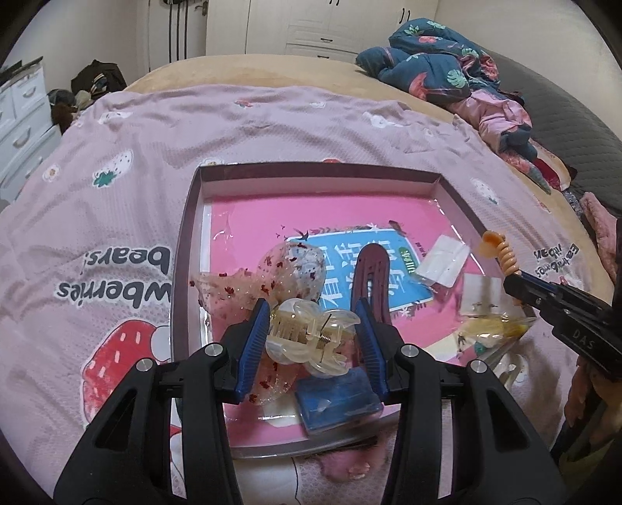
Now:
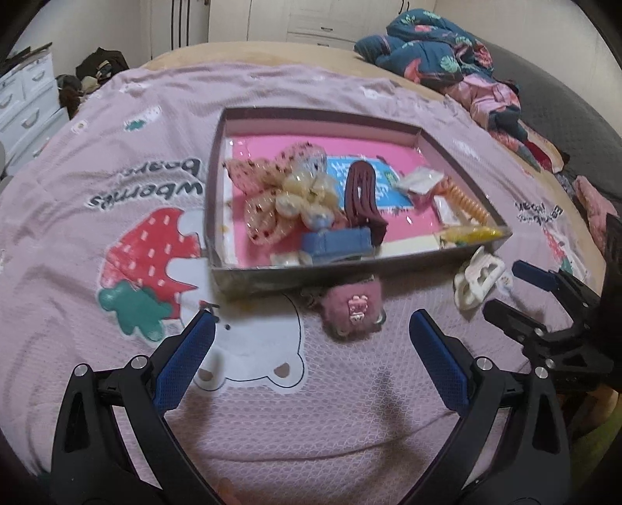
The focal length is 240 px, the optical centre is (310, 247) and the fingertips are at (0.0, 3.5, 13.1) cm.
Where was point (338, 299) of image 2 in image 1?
[338, 466]
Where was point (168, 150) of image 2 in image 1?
[134, 227]
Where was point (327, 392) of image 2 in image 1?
out of view
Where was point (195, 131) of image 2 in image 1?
[168, 194]
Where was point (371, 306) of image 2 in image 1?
[373, 469]
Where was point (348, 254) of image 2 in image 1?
[353, 414]
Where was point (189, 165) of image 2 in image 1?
[156, 257]
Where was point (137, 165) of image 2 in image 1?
[101, 248]
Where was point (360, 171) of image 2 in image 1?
[372, 261]
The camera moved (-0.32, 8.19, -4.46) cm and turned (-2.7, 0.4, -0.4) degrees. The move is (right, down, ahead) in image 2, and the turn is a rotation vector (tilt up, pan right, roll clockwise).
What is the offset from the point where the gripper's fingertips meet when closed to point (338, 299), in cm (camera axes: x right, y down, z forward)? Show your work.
Same point in image 1: (338, 466)
Lens distortion: too large to triangulate
Depth by eye ~ 13.6 cm
Right of the camera = (x - centre x) * depth / focal length = (338 - 310) * 13.6 / 240 = 1.6 cm
Down from the camera = (y - centre y) * depth / focal length = (299 - 247) * 13.6 / 240 = 2.9 cm
Offset = (right, down, depth) - fingertips = (1.6, 2.9, 13.6) - (0.0, 3.5, 13.1) = (1.6, -0.6, 0.5) cm
Would the fingertips close on that exact spot? maybe
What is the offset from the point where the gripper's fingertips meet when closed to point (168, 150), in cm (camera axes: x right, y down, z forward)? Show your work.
Same point in image 1: (134, 227)
Lens distortion: too large to triangulate
Depth by eye ~ 21.8 cm
Right of the camera ~ -15.9 cm
Down from the camera ~ -10.8 cm
Offset = (right, down, depth) - fingertips = (-15.9, -10.8, 21.8) - (0.0, 3.5, 13.1) = (-15.9, -14.3, 8.7) cm
Would the fingertips close on that exact spot? no
